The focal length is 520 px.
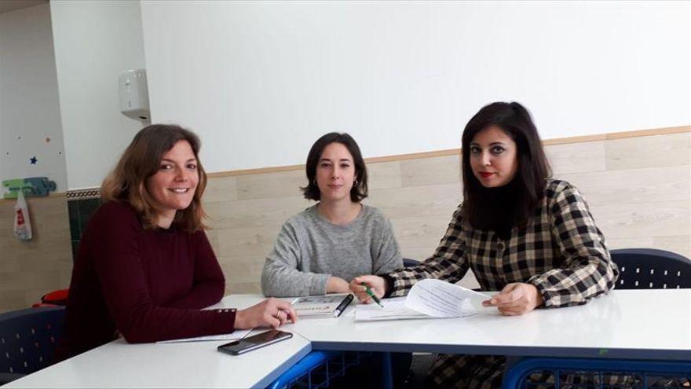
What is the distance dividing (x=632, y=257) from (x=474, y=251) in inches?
20.6

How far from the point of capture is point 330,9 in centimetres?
304

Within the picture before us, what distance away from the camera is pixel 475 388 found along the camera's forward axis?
1446 millimetres

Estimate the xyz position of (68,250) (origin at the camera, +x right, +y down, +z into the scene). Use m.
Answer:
(-2.28, 0.46, 4.30)

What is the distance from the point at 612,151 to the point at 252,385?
2.27 meters

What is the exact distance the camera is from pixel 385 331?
1254 millimetres

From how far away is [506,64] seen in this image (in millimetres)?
2740

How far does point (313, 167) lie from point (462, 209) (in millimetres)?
649

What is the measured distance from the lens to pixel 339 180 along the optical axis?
201cm

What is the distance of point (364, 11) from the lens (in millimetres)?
2971

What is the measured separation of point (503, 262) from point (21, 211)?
14.1 ft

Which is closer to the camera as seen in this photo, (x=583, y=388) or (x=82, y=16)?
(x=583, y=388)

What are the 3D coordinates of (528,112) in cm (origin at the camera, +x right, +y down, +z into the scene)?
(56, -25, 161)

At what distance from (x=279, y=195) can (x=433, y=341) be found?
2171 mm

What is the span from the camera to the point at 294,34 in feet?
10.3

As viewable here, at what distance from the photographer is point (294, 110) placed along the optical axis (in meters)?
3.15

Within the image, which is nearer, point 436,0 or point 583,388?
point 583,388

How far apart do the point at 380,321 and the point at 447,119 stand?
175 centimetres

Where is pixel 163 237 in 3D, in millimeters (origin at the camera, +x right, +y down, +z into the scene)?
(-561, 133, 1607)

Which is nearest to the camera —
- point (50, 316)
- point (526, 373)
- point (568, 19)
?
point (526, 373)

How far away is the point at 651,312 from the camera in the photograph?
123 cm

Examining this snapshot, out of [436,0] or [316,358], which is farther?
[436,0]

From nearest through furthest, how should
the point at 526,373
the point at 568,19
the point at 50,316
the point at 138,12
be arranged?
the point at 526,373 → the point at 50,316 → the point at 568,19 → the point at 138,12
